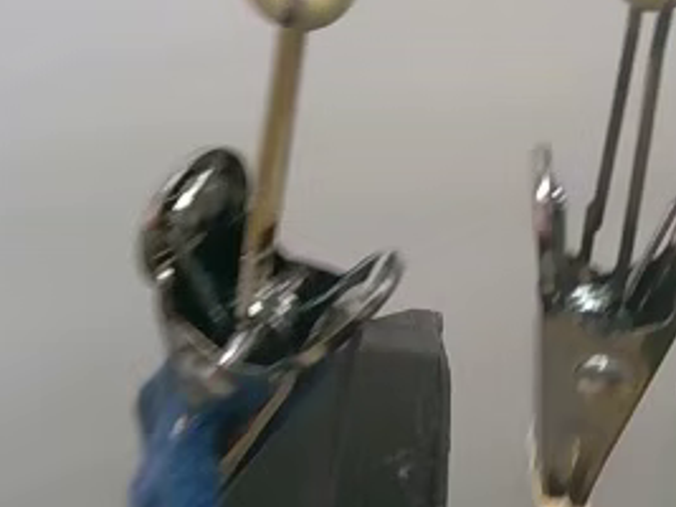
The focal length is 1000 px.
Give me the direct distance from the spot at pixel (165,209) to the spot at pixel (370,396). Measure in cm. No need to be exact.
7
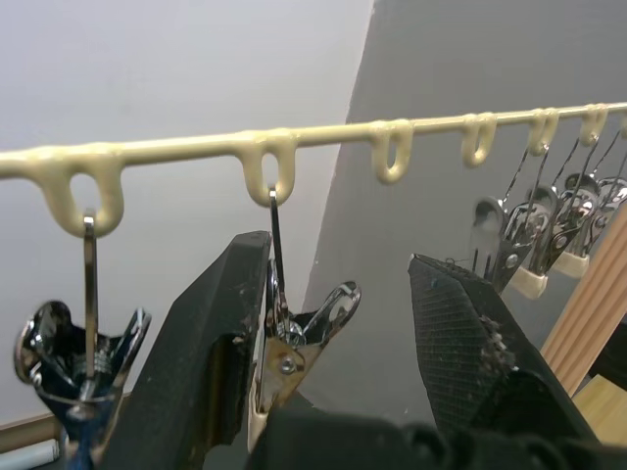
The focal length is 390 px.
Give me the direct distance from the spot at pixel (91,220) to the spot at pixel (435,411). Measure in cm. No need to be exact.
9
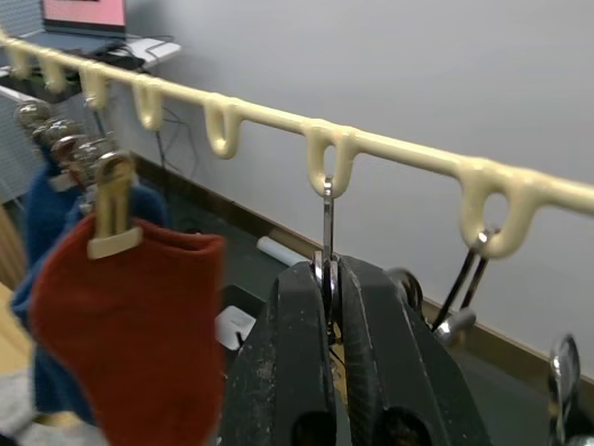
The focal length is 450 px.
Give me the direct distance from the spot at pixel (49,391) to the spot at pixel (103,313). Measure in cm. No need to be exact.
9
